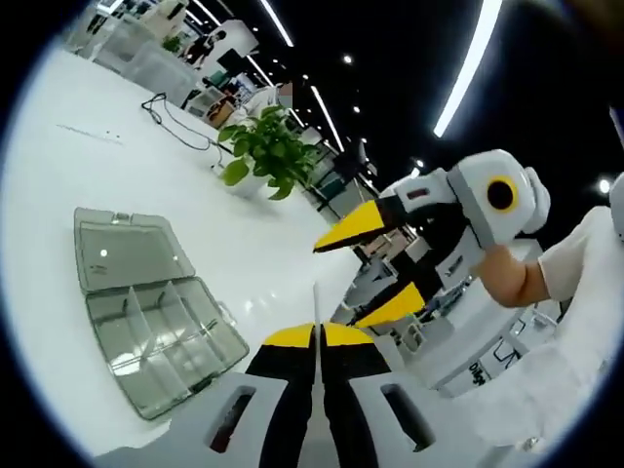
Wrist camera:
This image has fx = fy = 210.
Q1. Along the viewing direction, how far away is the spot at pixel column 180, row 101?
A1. Approximately 74.1 cm.

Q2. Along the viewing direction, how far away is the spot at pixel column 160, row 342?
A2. Approximately 15.2 cm.

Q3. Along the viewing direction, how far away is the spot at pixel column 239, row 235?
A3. Approximately 47.8 cm.

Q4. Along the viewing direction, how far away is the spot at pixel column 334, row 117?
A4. Approximately 496.2 cm.

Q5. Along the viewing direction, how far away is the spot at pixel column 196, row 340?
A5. Approximately 19.6 cm.

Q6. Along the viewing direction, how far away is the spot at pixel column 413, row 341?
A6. Approximately 201.9 cm.

